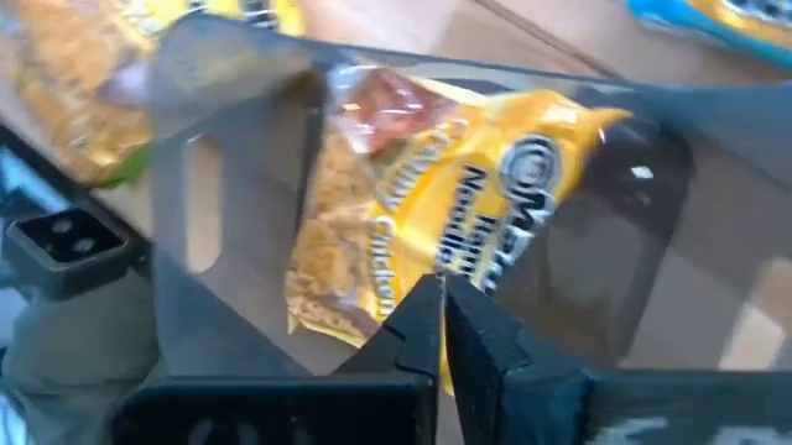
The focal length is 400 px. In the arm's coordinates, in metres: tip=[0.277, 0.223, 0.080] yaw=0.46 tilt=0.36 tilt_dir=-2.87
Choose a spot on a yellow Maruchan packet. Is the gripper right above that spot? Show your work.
Yellow Maruchan packet: at (408, 197)
Going straight down, the gripper lands at: (469, 249)
Offset right in the picture ≈ -0.022 m
Offset up in the picture ≈ 0.018 m
Picture right, in the arm's axes = (cos(yaw), sin(yaw)) = (cos(0.46), sin(0.46)) = (0.896, 0.444)
Picture up, in the arm's axes = (-sin(yaw), cos(yaw)) = (-0.444, 0.896)
Move = offset right · picture right + offset up · picture up = -0.022 · (0.896, 0.444) + 0.018 · (-0.444, 0.896) = (-0.028, 0.006) m
Target = tip + move = (0.277, 0.223) + (-0.028, 0.006) = (0.249, 0.229) m
Length of the move = √((-0.028)² + 0.006²) = 0.029 m
Lined up (within 0.02 m)? 0.029 ≥ 0.02, so no
